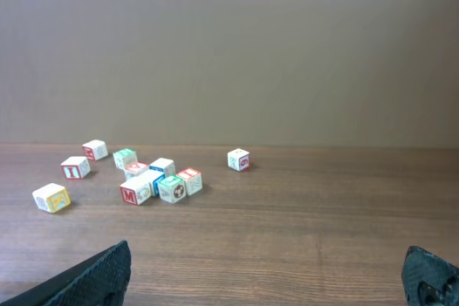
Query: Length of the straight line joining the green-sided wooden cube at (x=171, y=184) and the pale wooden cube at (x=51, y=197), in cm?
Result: My estimate is 17 centimeters.
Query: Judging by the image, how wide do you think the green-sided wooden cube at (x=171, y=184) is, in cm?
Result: 4 centimeters
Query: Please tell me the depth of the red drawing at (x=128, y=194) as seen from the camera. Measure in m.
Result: Maybe 0.43 meters.
